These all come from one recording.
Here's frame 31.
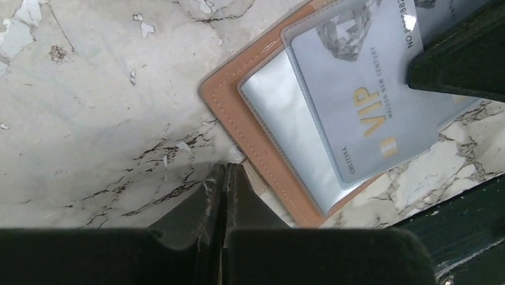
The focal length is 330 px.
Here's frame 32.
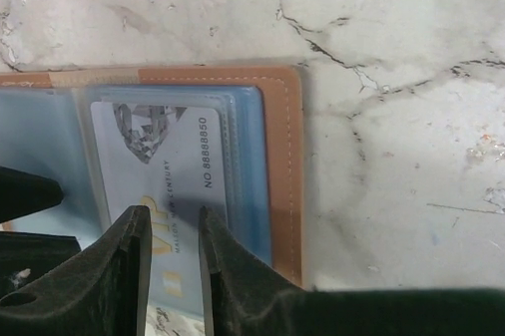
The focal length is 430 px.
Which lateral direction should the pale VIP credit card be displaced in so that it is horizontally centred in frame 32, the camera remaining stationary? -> right
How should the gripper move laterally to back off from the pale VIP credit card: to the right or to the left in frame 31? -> left
